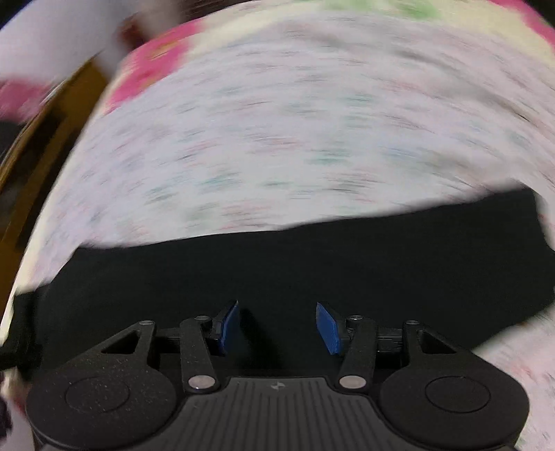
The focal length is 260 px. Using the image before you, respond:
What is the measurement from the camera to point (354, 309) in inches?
6.75

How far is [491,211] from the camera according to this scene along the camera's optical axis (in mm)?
182

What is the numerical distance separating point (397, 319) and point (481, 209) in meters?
0.138

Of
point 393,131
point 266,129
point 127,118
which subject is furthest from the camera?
point 127,118

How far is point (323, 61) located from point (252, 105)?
0.499 feet

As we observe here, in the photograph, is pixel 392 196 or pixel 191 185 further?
pixel 191 185

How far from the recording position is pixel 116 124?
482mm

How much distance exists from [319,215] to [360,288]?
0.080 m

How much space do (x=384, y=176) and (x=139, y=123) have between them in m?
0.470

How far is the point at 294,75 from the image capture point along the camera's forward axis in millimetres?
346

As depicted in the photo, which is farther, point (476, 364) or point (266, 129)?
point (266, 129)

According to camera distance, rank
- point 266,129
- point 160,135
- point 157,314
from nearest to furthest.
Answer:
point 157,314, point 266,129, point 160,135

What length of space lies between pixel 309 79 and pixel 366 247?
0.282 metres

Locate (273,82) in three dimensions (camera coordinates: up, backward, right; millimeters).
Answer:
(256, -350, -9)

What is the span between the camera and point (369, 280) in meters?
0.190

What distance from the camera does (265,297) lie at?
0.608ft

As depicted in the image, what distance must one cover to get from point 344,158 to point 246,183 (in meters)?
0.109

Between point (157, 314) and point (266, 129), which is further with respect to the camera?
point (266, 129)

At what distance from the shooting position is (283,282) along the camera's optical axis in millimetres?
191

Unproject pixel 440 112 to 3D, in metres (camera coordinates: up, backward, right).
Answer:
(0.165, -0.248, 0.202)

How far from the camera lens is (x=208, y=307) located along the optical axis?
187mm

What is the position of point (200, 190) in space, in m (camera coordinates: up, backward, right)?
(0.063, -0.290, -0.094)

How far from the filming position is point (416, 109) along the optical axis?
259 millimetres
